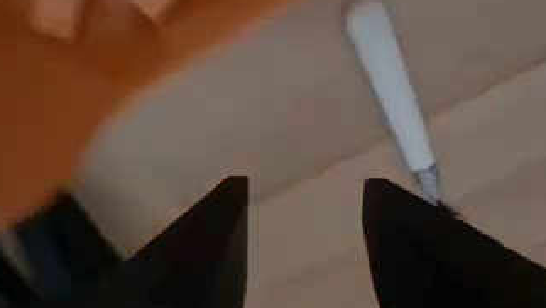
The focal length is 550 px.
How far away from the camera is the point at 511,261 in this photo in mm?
73

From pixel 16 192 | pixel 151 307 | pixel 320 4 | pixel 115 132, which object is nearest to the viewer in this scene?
pixel 151 307

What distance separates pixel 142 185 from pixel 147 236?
3.0cm

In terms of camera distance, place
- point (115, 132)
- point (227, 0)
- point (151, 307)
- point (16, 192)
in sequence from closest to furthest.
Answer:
1. point (151, 307)
2. point (16, 192)
3. point (227, 0)
4. point (115, 132)

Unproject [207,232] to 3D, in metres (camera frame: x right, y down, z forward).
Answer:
(-0.009, 0.011, 0.079)

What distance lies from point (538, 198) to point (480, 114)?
6.0 cm

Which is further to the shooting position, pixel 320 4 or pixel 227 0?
pixel 320 4

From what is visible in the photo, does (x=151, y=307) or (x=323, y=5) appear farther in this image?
(x=323, y=5)

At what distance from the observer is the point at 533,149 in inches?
10.78

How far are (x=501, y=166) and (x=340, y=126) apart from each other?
0.085m

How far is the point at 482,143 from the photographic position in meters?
0.272

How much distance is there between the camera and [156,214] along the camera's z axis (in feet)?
0.936

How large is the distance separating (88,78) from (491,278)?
17.4cm

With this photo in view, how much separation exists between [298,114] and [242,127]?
0.028 m

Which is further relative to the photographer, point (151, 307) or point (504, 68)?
point (504, 68)

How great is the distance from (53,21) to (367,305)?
8.75 inches

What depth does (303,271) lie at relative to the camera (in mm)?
305

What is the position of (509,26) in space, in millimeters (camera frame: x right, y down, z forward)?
(108, -58, 246)

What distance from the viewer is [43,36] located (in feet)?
0.726

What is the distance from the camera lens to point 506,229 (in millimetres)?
295

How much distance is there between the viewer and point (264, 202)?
0.934 ft

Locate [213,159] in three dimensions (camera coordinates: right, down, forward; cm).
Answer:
(-2.9, 0.3, 27.3)

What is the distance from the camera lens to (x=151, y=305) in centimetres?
5.9
